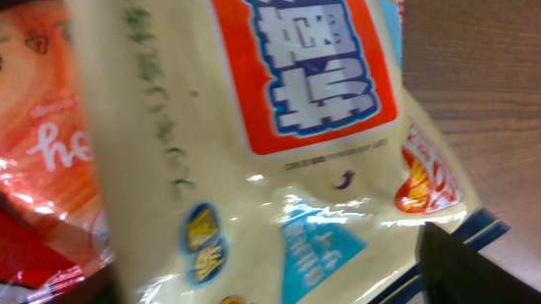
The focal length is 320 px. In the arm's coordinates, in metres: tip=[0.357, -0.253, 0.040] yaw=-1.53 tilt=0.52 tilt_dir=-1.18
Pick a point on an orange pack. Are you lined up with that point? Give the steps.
Orange pack: at (39, 157)
Where the gripper would land: (244, 177)
Gap right in the picture ≈ -0.060 m
Gap up in the picture ≈ 0.029 m
Picture right, in the arm's axes = (cos(yaw), sin(yaw)) = (cos(-1.53), sin(-1.53)) = (0.041, -0.999)
Picture up, in the arm's axes = (-sin(yaw), cos(yaw)) = (0.999, 0.041)
Move = gap right × picture right + gap up × picture up = -0.060 × (0.041, -0.999) + 0.029 × (0.999, 0.041) = (0.027, 0.061) m
Target = tip + move = (0.357, -0.253) + (0.027, 0.061) = (0.384, -0.192) m
Length of the move = √(0.027² + 0.061²) = 0.067 m
Lined up (within 0.02 m)? 0.067 ≥ 0.02, so no
